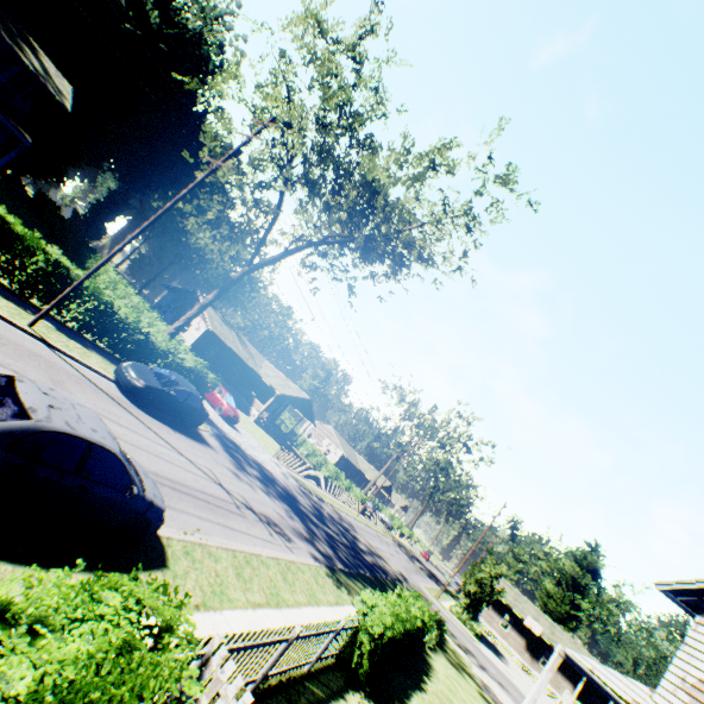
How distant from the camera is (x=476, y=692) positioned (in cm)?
1936

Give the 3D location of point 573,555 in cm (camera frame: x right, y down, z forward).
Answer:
(3296, 3041, 5809)

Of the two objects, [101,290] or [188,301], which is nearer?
[101,290]

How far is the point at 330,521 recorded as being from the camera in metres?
27.8

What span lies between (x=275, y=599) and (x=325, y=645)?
6.47 feet

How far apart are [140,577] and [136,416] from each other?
8499mm

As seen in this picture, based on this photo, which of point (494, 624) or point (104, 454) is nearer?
point (104, 454)

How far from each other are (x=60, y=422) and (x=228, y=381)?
4147 cm

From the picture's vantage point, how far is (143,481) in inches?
288

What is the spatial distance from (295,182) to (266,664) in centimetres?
2268

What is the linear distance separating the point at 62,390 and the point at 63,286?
6987mm

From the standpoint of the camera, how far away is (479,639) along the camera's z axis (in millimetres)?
39044

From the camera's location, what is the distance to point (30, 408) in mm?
5295

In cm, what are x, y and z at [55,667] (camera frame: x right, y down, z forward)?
(-200, 212, 253)

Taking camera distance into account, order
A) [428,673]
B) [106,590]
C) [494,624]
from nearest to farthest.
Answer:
[106,590] < [428,673] < [494,624]

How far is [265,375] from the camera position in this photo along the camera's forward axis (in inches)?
1890

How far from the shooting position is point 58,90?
26.4 m

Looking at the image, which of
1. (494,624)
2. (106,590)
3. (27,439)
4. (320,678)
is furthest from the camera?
(494,624)

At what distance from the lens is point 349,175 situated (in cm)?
1973

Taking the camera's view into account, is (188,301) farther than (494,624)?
No

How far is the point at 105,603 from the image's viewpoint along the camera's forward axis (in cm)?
324

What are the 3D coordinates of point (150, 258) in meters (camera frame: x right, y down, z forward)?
(-42.12, -19.45, 77.90)

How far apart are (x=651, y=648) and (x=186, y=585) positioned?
10950cm
